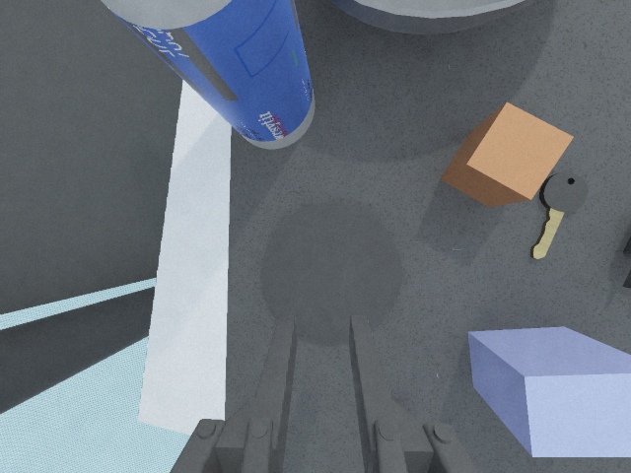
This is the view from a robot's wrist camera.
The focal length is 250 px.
more remote of the block at x=555, y=390 and the spot at x=189, y=259 ... The spot at x=189, y=259
the key at x=557, y=205 or the cube at x=506, y=157 farther away ... The key
the spot at x=294, y=22 depth estimate ... 3.9 inches
Euclidean the key at x=557, y=205–the block at x=555, y=390 ... 4.1 inches
